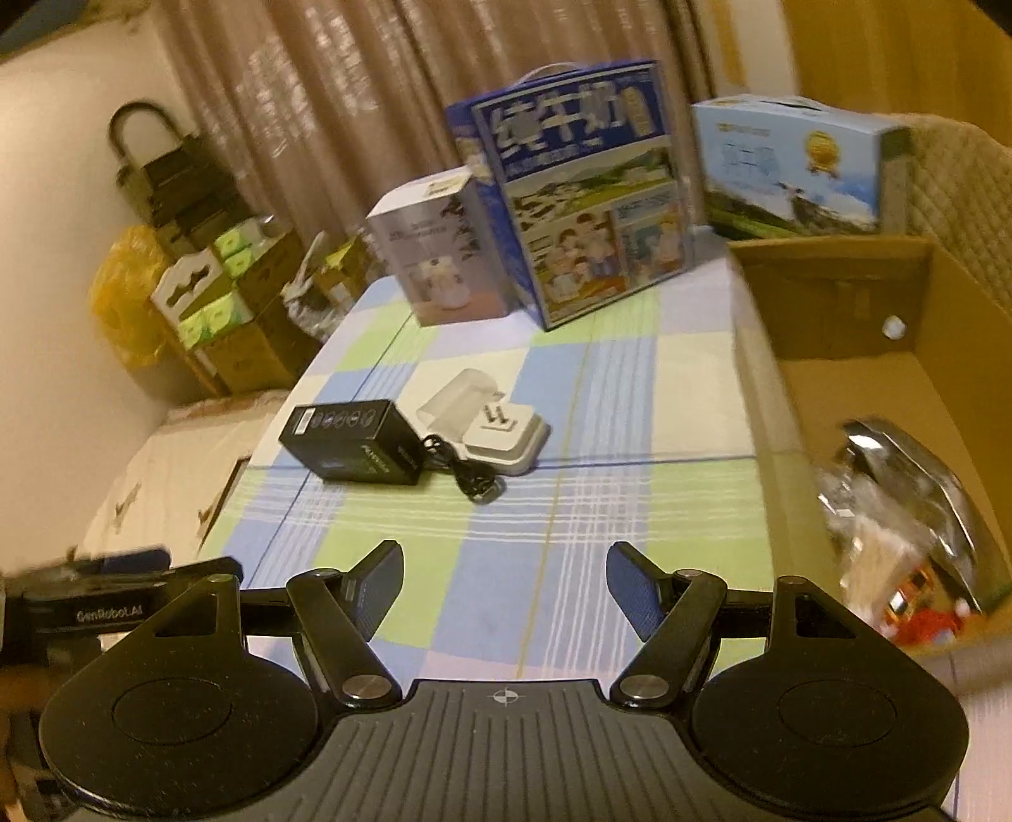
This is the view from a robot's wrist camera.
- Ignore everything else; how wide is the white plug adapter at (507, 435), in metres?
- around 0.065 m
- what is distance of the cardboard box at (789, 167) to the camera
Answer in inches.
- around 16.5 in
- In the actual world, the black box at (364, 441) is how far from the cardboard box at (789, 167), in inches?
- around 22.0 in
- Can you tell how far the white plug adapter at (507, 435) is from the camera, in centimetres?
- around 40.9 cm
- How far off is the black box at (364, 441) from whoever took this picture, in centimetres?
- around 39.4 cm
